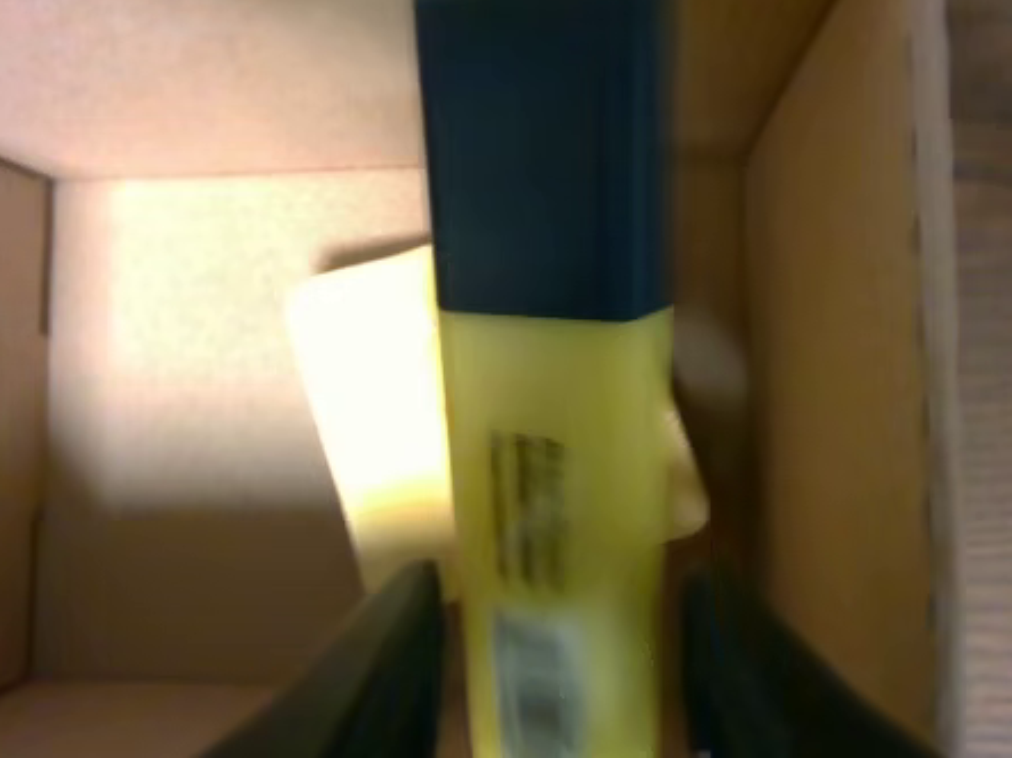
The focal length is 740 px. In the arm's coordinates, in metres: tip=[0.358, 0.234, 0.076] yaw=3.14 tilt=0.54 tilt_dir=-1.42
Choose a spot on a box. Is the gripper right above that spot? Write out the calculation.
Box: at (131, 140)
Spot straight below the gripper: (556, 615)
Offset right in the image ~ -0.101 m
Offset up in the image ~ 0.088 m
Image right, in the arm's axes = (cos(yaw), sin(yaw)) = (cos(3.14), sin(3.14)) = (-1.000, 0.002)
Image up, in the arm's axes = (-sin(yaw), cos(yaw)) = (-0.002, -1.000)
Move = offset right * image right + offset up * image up = -0.101 * (-1.000, 0.002) + 0.088 * (-0.002, -1.000) = (0.101, -0.088) m
New position = tip + move = (0.358, 0.234) + (0.101, -0.088) = (0.459, 0.146) m
Distance to move = sqrt(0.101**2 + (-0.088)**2) = 0.134 m
Lined up (within 0.02 m)? 0.134 >= 0.02, so no
